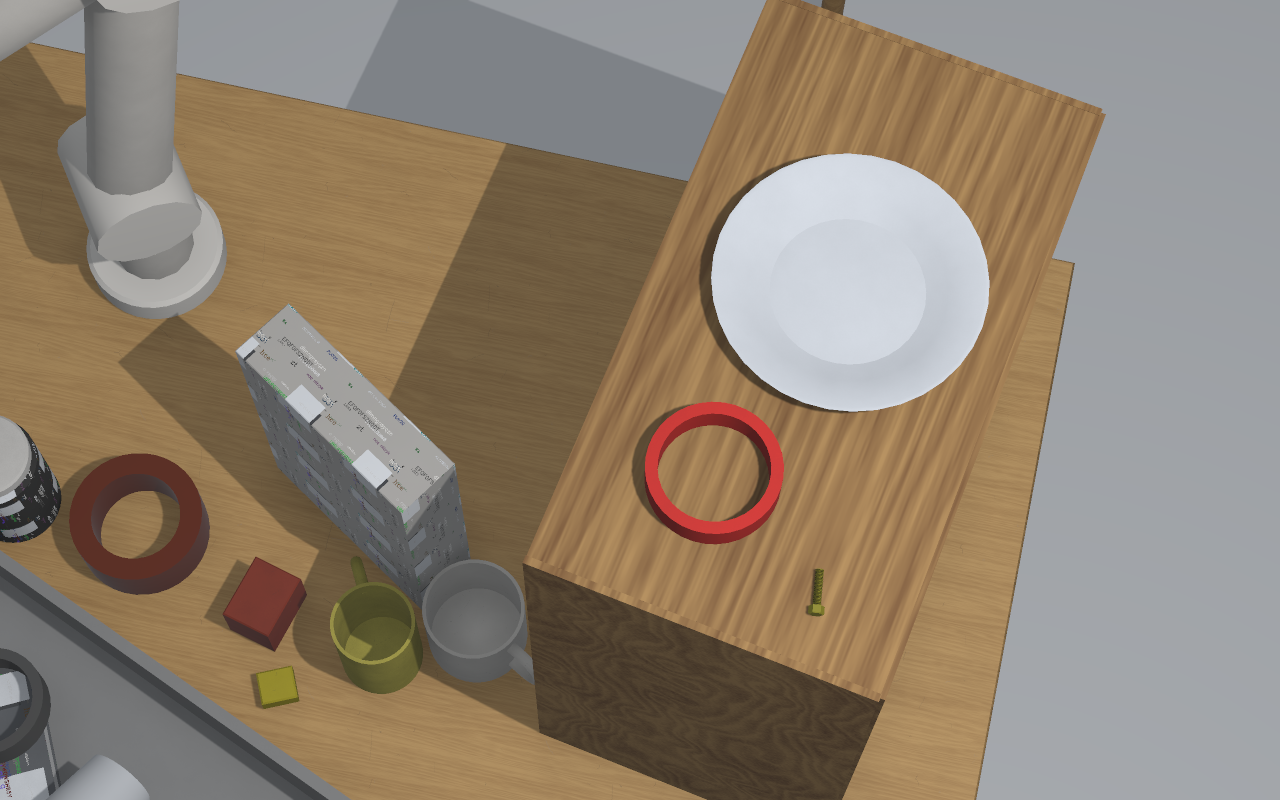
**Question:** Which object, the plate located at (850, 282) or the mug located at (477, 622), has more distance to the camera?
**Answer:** The mug.

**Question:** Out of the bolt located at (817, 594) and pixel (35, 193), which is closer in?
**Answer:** The bolt located at (817, 594).

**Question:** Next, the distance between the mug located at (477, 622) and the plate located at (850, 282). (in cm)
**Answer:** 60 cm.

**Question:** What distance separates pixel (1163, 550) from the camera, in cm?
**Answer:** 319 cm.

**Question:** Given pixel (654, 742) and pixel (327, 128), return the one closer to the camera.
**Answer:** Pixel (654, 742).

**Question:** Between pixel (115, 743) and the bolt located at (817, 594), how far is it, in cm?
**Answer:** 76 cm.

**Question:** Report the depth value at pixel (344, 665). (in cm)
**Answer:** 224 cm.

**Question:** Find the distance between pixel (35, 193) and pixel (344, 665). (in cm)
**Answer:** 55 cm.

